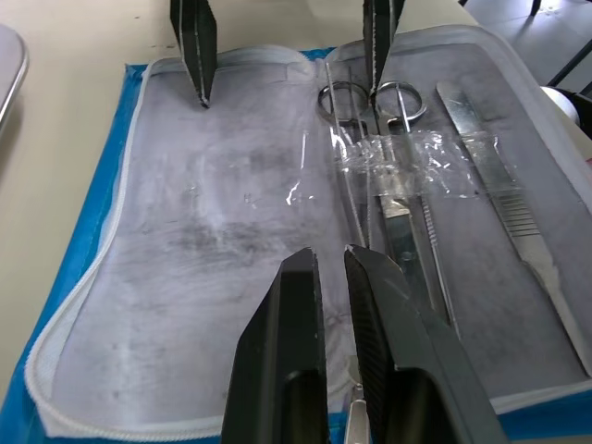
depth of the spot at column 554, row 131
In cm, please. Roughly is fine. about 14 cm
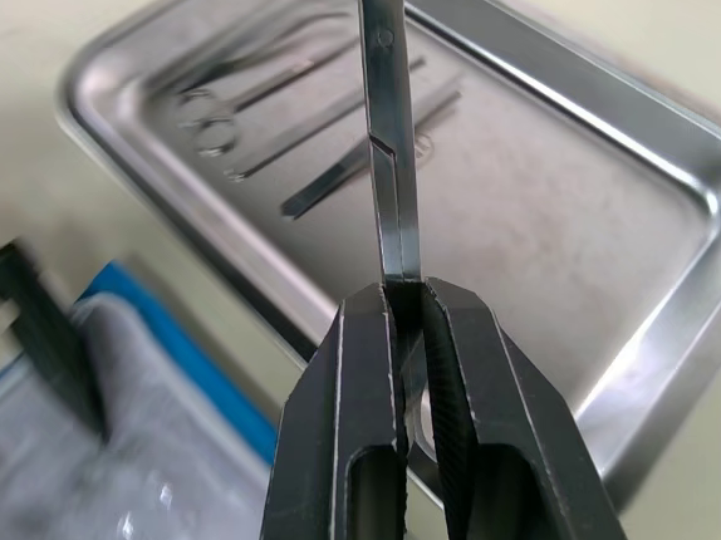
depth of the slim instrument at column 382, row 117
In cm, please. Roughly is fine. about 9 cm
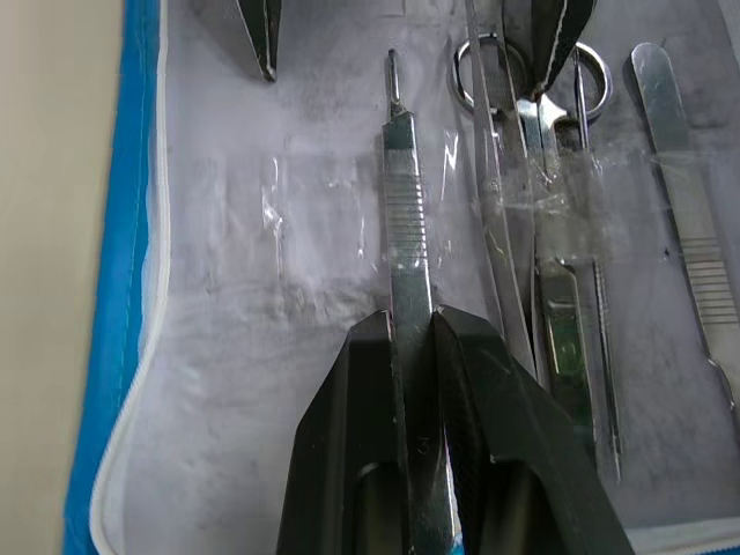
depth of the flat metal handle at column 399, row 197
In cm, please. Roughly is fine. about 12 cm
